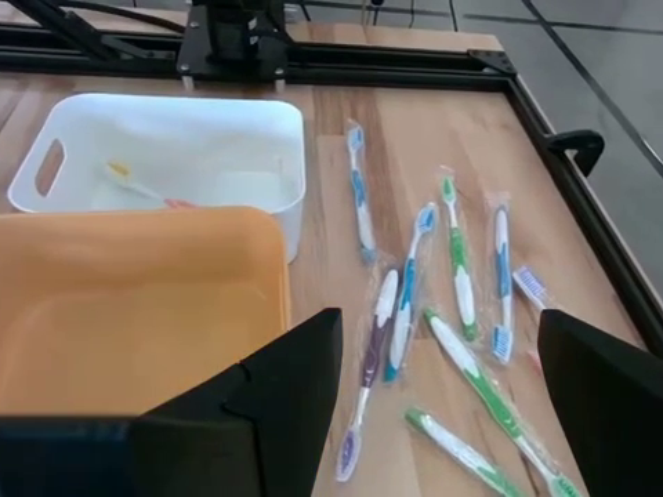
**Sweeping sideways from the photo's centre, which direction gets you to the edge without ever passing the orange tray at (x=118, y=303), left or right?**
right

**Does moving the orange tray at (x=118, y=303) to the image centre require decreasing its x-coordinate?**
no

